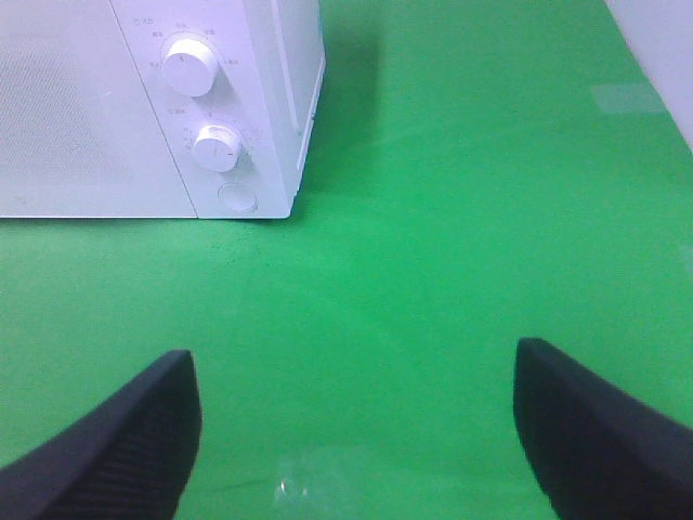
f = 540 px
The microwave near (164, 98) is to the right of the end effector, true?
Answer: no
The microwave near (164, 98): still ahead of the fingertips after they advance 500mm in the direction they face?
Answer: no
